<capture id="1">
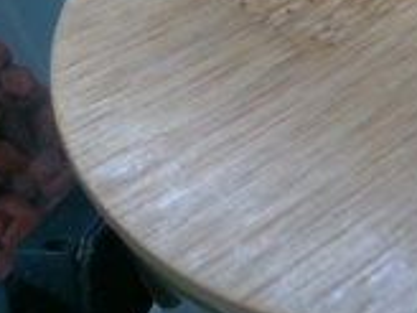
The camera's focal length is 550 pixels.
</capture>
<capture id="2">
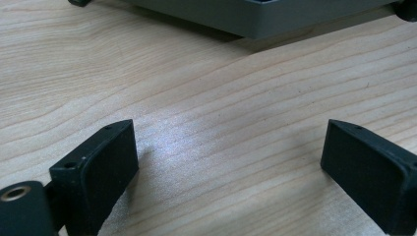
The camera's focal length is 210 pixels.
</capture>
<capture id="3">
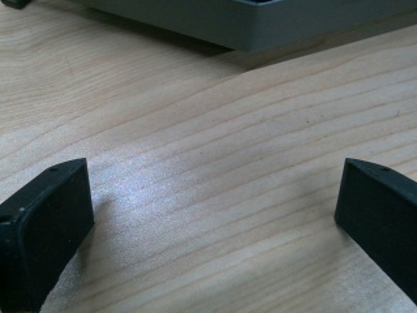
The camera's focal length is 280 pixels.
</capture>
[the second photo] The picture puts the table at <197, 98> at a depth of 15.8 centimeters.
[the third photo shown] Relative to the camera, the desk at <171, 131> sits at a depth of 11.8 centimeters.
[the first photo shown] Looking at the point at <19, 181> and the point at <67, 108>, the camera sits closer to the point at <67, 108>.
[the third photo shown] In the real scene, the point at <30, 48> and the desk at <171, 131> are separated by 7.6 centimeters, point to point.
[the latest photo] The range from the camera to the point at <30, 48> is 12.2 centimeters.
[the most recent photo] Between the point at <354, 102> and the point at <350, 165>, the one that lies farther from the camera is the point at <354, 102>.
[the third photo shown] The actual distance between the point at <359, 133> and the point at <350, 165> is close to 4.9 centimeters.
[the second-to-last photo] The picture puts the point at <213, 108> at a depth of 15.4 centimeters.
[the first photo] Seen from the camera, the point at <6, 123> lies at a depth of 11.9 centimeters.
